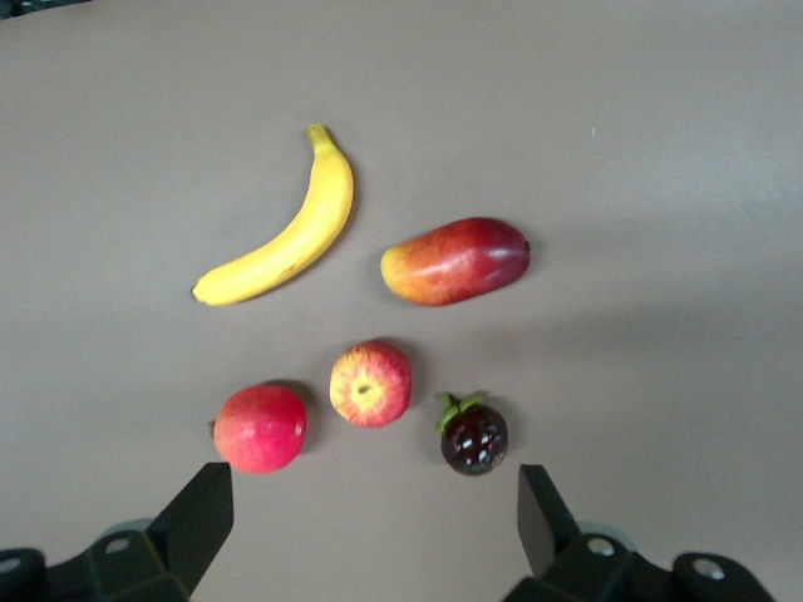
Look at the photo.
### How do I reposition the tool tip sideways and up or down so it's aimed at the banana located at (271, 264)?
10.5 cm left / 7.6 cm up.

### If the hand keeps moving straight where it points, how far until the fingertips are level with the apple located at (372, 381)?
22.8 cm.

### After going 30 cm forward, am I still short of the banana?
No.

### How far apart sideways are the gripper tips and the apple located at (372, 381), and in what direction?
1.7 cm left.

